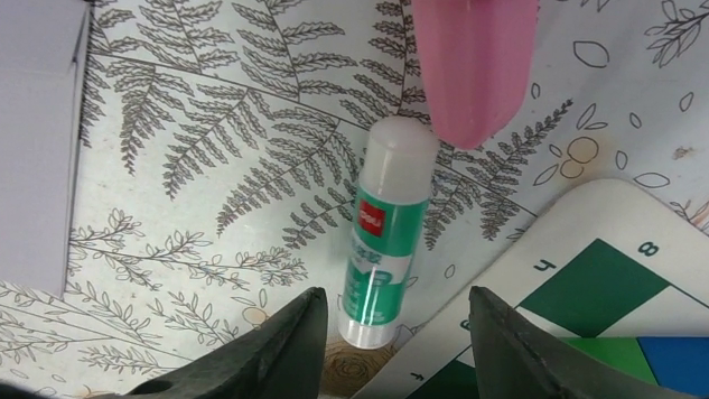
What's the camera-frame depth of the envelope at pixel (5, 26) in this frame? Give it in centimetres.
11.3

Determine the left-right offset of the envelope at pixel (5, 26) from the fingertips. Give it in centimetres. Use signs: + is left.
9.2

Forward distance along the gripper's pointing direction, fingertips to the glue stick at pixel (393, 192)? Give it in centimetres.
0.9

